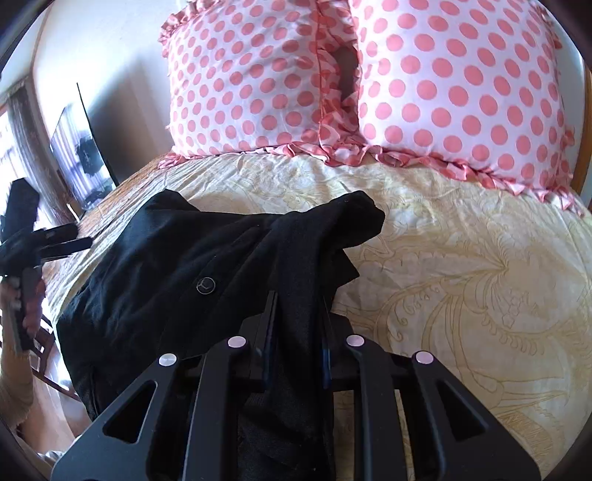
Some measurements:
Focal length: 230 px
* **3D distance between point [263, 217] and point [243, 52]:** 354 millimetres
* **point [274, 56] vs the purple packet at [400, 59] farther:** not in frame
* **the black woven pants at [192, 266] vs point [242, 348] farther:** the black woven pants at [192, 266]
